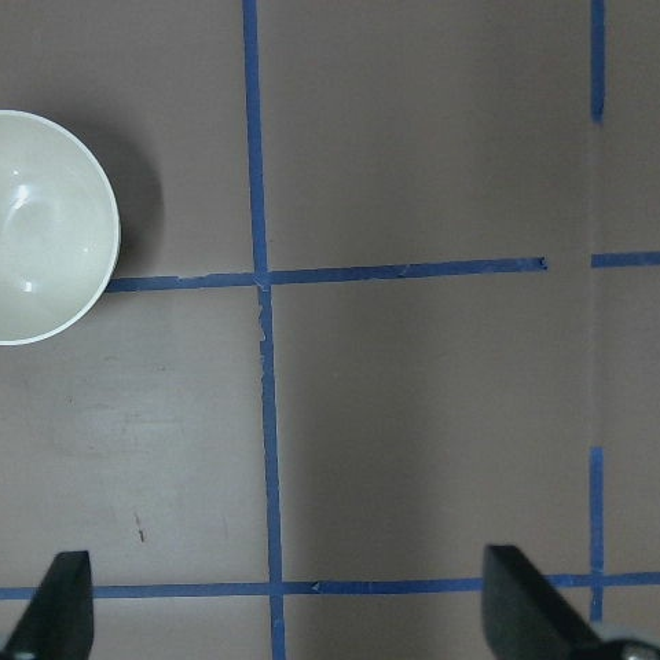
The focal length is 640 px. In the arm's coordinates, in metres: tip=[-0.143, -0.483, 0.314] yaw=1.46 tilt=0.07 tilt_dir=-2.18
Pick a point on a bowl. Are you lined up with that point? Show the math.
Bowl: at (4, 219)
Going straight down, the gripper lands at: (274, 377)
Gap right in the image ~ -0.199 m
Gap up in the image ~ 0.119 m
Image right, in the arm's axes = (cos(yaw), sin(yaw)) = (cos(1.46), sin(1.46)) = (0.111, 0.994)
Image up, in the arm's axes = (-sin(yaw), cos(yaw)) = (-0.994, 0.111)
Move = gap right * image right + gap up * image up = -0.199 * (0.111, 0.994) + 0.119 * (-0.994, 0.111) = (-0.140, -0.185) m
Target = tip + move = (-0.143, -0.483) + (-0.140, -0.185) = (-0.283, -0.668) m
Distance to move = sqrt((-0.140)**2 + (-0.185)**2) = 0.232 m
Lined up (within 0.02 m)? 0.232 >= 0.02, so no
